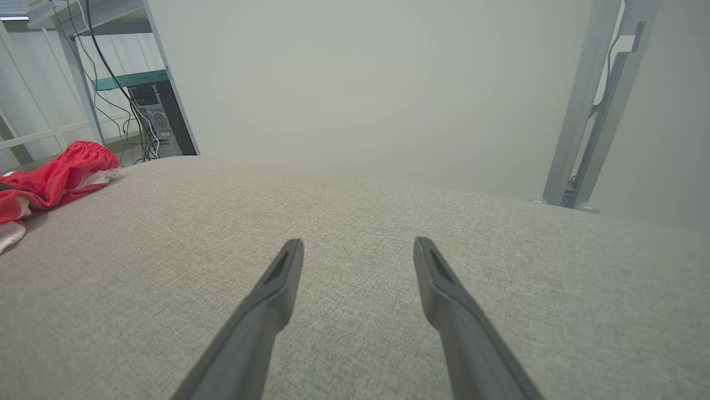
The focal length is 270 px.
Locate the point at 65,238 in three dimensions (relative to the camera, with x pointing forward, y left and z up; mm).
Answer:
(219, 242, -32)

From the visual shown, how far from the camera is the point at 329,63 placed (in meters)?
0.57

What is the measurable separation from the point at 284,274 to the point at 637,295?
0.554 ft

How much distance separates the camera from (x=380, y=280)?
0.484ft

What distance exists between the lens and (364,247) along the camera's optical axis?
0.18m

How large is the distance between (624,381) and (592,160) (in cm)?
44.8

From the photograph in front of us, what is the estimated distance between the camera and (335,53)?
1.804ft

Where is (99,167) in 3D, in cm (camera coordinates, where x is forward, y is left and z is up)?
(31.6, 30.2, 3.8)

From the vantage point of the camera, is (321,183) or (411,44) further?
(411,44)

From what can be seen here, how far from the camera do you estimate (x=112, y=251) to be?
7.60 inches

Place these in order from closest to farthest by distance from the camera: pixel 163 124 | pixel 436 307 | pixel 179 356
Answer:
pixel 436 307 → pixel 179 356 → pixel 163 124

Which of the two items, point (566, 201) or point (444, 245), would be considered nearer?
point (444, 245)

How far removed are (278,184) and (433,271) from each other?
0.24m

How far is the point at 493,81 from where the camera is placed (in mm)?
437

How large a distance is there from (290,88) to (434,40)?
0.34 m

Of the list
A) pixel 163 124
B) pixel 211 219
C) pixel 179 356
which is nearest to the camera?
pixel 179 356

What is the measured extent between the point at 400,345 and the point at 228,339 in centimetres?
7.4

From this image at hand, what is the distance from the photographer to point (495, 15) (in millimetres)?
400

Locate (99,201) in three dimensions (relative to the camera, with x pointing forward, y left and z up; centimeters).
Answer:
(29.0, 27.7, -0.2)

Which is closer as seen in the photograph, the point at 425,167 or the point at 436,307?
the point at 436,307

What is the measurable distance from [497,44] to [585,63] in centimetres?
12.2

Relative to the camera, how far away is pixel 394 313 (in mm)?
127

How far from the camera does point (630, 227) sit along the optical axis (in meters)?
0.19
